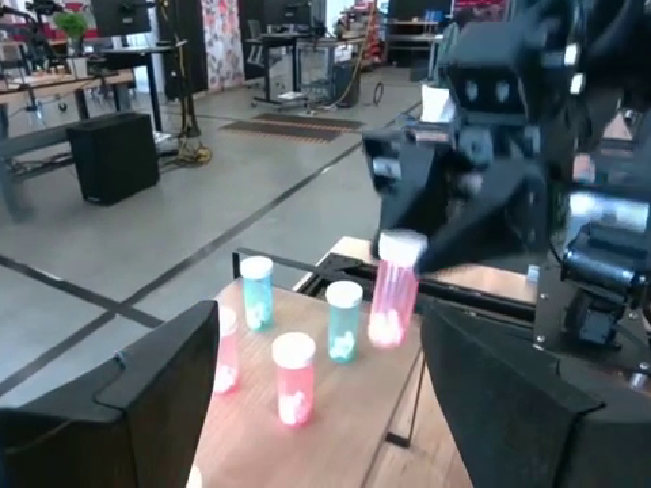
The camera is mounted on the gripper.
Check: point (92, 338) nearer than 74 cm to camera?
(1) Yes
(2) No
(2)
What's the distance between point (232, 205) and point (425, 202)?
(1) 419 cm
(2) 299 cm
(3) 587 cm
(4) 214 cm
(2)
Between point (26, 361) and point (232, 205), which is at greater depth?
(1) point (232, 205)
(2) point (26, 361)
(1)
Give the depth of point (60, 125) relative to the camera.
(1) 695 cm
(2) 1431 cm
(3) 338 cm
(3)
